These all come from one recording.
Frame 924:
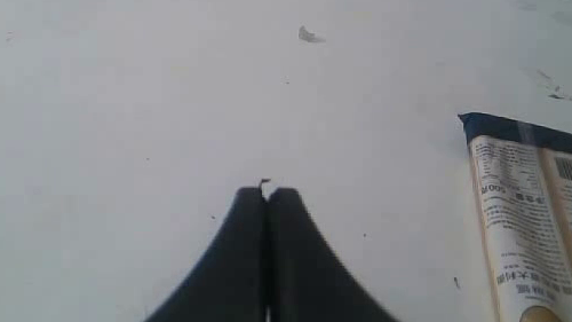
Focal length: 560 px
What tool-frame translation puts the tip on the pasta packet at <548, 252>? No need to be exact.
16 cm right; 13 cm down; 16 cm forward.
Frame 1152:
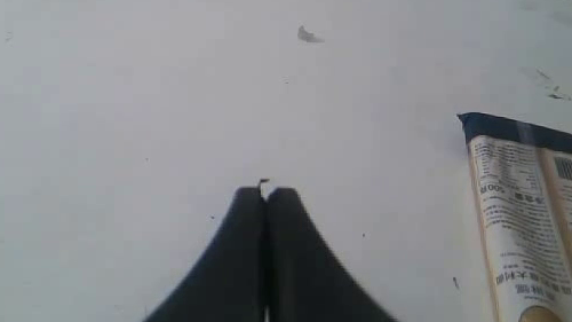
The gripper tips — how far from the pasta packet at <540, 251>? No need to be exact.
Roughly 25 cm.
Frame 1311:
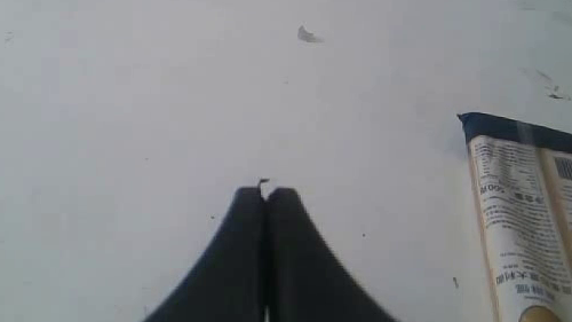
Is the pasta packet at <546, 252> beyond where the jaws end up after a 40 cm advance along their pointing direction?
No.
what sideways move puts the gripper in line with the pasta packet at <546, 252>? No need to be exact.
15 cm right.
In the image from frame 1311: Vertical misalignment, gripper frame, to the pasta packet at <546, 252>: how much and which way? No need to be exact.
13 cm down.
